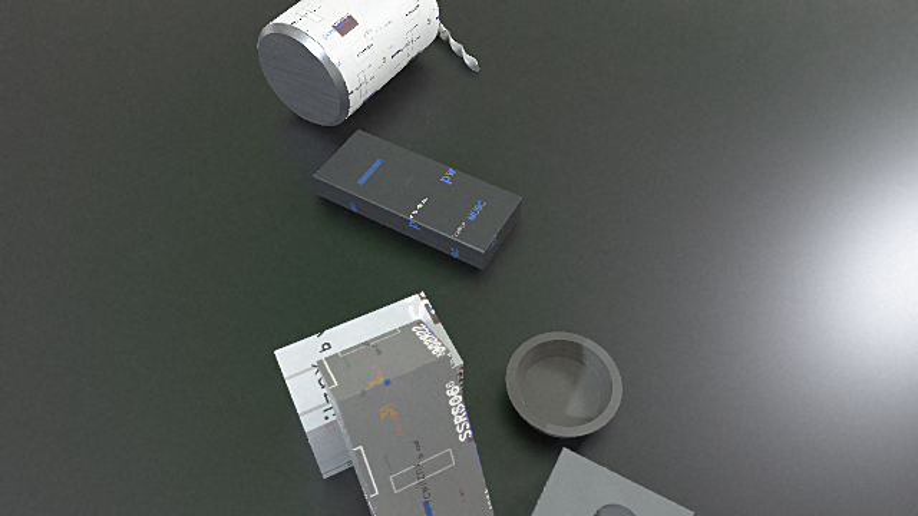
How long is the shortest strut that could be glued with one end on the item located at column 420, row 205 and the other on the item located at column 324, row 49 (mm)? 11 millimeters
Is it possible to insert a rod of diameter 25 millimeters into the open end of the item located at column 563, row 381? yes
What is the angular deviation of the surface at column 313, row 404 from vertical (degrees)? 90°
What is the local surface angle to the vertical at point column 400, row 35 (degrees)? 17°
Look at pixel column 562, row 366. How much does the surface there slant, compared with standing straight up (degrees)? 89°
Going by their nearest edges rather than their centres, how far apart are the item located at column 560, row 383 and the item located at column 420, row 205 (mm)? 58 millimeters
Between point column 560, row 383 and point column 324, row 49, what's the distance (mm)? 237 millimeters
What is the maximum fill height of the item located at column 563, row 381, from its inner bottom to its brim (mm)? 11 millimeters
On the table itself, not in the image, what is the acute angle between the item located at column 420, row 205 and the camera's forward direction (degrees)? 62°
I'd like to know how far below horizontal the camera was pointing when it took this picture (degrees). 52°
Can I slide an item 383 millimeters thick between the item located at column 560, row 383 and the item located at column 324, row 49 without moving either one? no
